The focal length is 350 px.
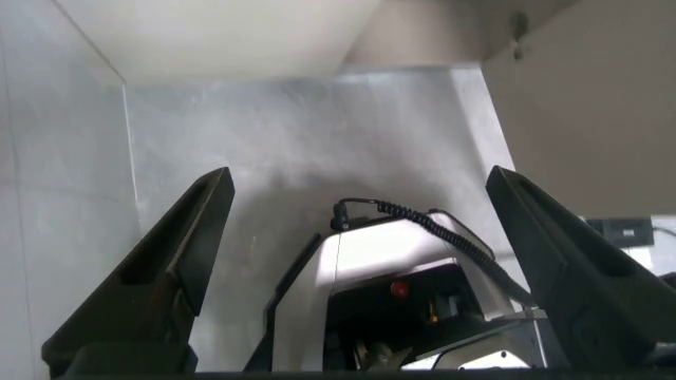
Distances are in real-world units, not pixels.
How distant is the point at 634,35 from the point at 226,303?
86.4cm

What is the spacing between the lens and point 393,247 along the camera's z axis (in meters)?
0.590

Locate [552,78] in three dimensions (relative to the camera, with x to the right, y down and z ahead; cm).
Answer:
(40.8, -21.8, 64.0)

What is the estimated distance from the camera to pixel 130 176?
67.3 centimetres

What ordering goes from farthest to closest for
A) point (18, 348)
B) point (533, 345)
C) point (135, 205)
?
1. point (135, 205)
2. point (533, 345)
3. point (18, 348)

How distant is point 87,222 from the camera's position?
46.8 cm

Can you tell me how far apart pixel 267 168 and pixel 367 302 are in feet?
1.199

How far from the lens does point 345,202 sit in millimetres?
620

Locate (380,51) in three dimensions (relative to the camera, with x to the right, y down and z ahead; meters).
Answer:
(0.093, -0.297, 0.712)

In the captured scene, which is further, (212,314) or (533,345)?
(212,314)

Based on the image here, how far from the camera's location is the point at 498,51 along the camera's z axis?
29.50 inches

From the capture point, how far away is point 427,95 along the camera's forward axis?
2.903 ft

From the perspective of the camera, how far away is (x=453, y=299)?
630mm

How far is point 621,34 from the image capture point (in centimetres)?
52.2

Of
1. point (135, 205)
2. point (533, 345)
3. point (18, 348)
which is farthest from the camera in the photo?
point (135, 205)

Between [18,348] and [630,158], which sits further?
[630,158]

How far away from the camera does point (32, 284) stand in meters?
0.335

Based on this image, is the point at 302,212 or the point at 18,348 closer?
the point at 18,348

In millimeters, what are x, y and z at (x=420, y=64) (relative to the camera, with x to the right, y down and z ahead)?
(189, -288, 764)

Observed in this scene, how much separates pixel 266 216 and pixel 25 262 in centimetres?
46.0

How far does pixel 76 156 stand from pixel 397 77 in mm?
672

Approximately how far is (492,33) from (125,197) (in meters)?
0.823

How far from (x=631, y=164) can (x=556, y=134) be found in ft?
0.460
